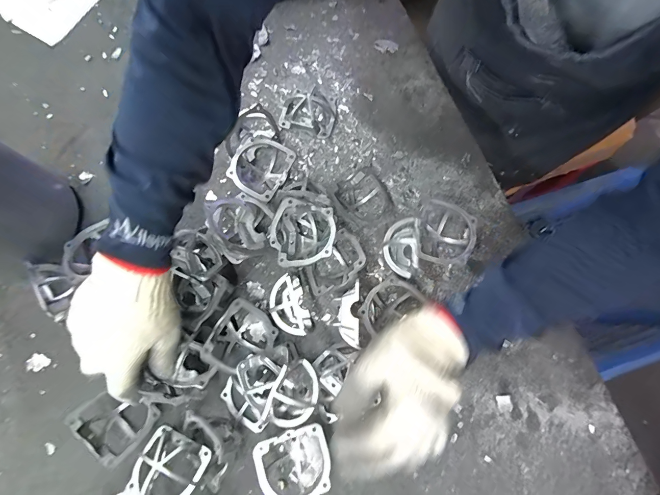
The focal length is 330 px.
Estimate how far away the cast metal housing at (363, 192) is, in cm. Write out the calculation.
Endpoints: (348, 177), (377, 221)
True size: about 7.8 cm
Size in the image = sqrt((377 - 348)^2 + (221 - 177)^2) = 53 px
Distance from the camera = focal length * true size / size in the image = 330 * 7.8 / 53 = 48.6 cm
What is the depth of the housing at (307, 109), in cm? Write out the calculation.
Endpoints: (283, 104), (337, 117)
True size: about 8.6 cm
Size in the image = sqrt((337 - 283)^2 + (117 - 104)^2) = 56 px
Distance from the camera = focal length * true size / size in the image = 330 * 8.6 / 56 = 50.7 cm
